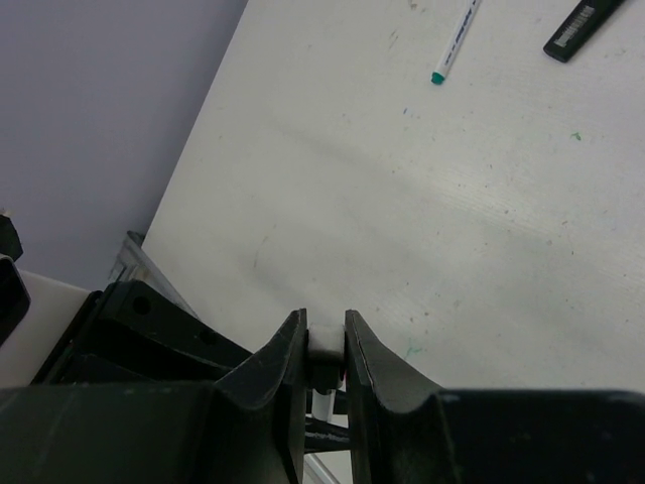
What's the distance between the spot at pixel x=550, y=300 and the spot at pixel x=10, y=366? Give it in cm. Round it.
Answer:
33
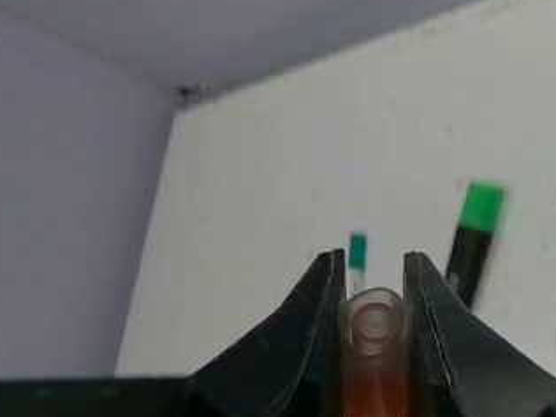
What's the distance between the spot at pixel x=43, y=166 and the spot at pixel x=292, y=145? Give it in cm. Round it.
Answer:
32
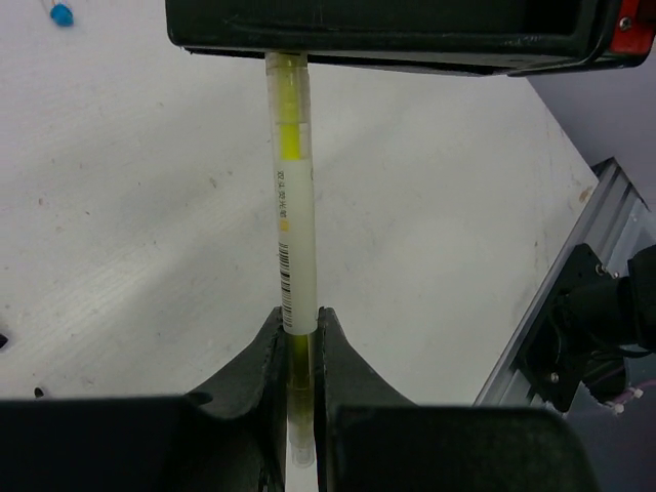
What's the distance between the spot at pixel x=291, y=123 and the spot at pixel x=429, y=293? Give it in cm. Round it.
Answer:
28
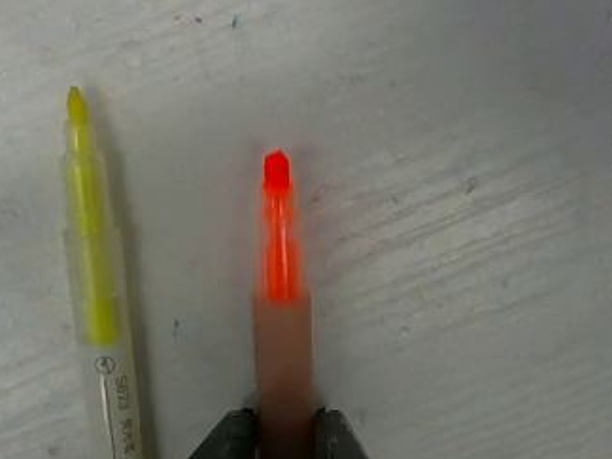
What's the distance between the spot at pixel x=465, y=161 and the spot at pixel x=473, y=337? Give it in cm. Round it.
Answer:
4
